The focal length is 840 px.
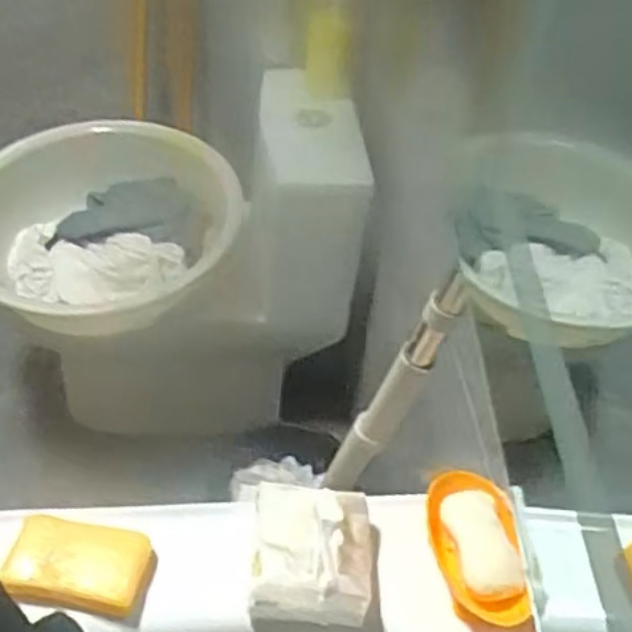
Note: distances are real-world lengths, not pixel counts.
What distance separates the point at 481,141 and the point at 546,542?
98.0cm

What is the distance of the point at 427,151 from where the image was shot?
1575 mm

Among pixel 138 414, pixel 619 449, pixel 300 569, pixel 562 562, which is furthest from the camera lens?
pixel 619 449

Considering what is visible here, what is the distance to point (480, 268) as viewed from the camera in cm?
134.3

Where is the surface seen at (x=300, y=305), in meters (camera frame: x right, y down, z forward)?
(-0.029, -0.019, 1.490)

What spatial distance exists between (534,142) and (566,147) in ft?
0.17

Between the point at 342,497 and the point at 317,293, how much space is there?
0.84m

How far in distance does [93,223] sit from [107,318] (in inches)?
8.87

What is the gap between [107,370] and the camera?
1706mm

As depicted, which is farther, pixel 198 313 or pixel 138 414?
pixel 138 414

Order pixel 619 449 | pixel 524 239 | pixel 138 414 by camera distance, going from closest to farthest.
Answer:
pixel 524 239
pixel 138 414
pixel 619 449

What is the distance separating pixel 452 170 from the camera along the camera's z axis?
1570mm

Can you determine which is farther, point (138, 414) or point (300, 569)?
point (138, 414)

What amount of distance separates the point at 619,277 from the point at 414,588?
2.987ft

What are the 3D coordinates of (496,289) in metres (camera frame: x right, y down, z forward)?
(0.286, -0.042, 1.339)

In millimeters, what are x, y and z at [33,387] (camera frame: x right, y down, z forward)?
(-603, 153, 1766)

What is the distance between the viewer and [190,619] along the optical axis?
623 millimetres

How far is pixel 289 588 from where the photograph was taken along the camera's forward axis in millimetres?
611

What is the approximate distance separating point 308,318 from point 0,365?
745 millimetres

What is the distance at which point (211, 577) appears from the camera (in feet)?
2.09

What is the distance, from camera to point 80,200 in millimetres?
1457

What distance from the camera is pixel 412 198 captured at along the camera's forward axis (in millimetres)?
1638

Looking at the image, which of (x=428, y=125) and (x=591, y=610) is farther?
(x=428, y=125)
